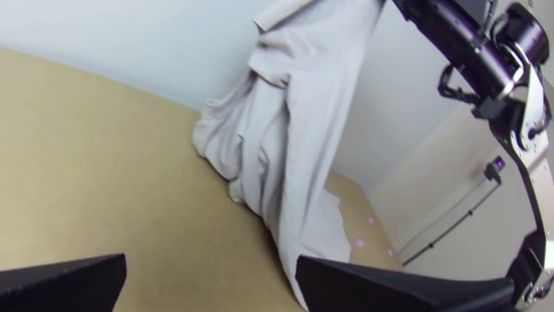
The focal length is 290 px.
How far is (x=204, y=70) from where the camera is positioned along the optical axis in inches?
22.59

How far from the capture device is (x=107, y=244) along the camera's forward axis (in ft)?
0.850

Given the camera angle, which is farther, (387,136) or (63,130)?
(387,136)

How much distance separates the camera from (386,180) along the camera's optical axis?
4.116ft

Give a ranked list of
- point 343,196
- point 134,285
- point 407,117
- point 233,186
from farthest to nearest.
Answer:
point 407,117, point 343,196, point 233,186, point 134,285

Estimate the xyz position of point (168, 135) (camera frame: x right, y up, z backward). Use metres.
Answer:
(-0.182, 0.038, -0.477)

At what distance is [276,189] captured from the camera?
42.5 centimetres

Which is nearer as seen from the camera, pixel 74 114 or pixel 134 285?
pixel 134 285

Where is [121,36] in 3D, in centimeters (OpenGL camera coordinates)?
(-26.7, 22.7, -44.7)

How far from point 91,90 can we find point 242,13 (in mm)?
313

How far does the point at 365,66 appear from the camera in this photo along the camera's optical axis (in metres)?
0.741

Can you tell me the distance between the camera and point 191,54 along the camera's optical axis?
53.6 cm

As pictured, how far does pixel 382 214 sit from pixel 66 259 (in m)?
1.517

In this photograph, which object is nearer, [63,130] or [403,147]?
[63,130]

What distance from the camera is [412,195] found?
148.1 centimetres

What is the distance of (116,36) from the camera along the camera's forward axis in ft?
1.449

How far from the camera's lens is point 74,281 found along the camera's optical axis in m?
0.056

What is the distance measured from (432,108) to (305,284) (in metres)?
1.116

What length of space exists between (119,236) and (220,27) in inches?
16.71

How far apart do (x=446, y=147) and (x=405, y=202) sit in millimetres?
394

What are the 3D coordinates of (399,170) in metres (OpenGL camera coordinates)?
(0.560, -0.054, -1.246)

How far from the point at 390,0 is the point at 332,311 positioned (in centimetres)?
74.5

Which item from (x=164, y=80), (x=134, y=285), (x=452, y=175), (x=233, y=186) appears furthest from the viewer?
(x=452, y=175)
